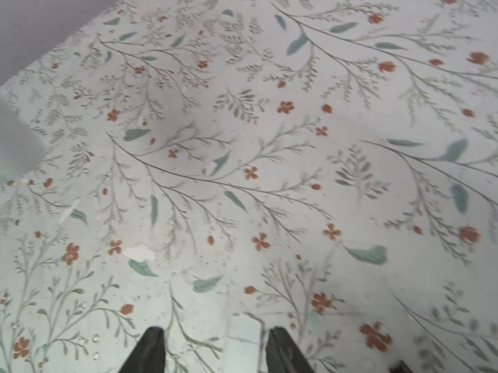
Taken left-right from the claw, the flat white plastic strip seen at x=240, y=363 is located 0.7 inches to the right.
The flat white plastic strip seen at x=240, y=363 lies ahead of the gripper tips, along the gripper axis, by 2.0 inches.
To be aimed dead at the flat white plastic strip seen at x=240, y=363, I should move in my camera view down.
